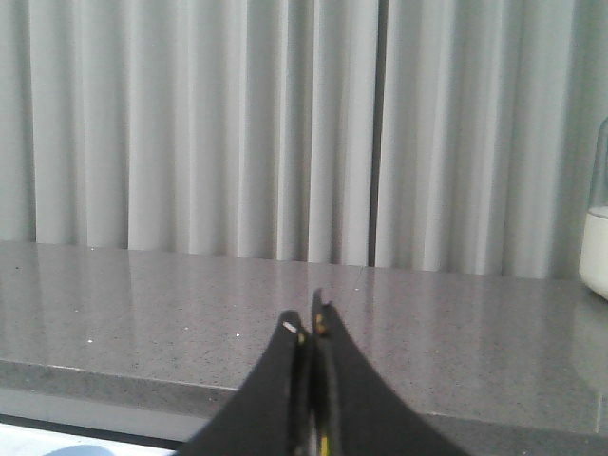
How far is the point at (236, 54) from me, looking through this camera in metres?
1.163 metres
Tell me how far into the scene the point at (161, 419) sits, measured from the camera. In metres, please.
0.601 metres
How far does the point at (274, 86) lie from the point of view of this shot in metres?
1.167 metres
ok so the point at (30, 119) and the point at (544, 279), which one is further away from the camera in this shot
The point at (30, 119)
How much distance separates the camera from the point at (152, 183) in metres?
1.264 metres
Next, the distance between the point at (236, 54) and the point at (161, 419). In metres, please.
0.867 metres
